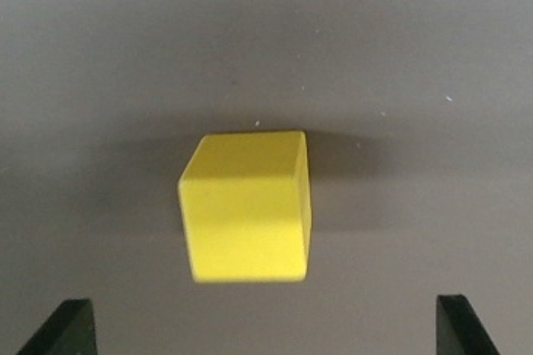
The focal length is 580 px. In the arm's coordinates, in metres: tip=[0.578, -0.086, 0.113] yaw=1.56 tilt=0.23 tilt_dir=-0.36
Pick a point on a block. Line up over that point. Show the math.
Block: pixel (247, 207)
Going straight down, the gripper lands at: (292, 175)
Gap right in the picture ≈ -0.019 m
Gap up in the picture ≈ -0.012 m
Picture right, in the arm's axes = (cos(yaw), sin(yaw)) = (cos(1.56), sin(1.56)) = (0.011, 1.000)
Picture up, in the arm's axes = (-sin(yaw), cos(yaw)) = (-1.000, 0.011)
Move = gap right · picture right + gap up · picture up = -0.019 · (0.011, 1.000) + (-0.012) · (-1.000, 0.011) = (0.012, -0.019) m
Target = tip + move = (0.578, -0.086) + (0.012, -0.019) = (0.590, -0.105) m
Distance to move = √(0.012² + (-0.019)²) = 0.022 m
Lined up before moving (within 0.02 m)? 0.022 ≥ 0.02, so no
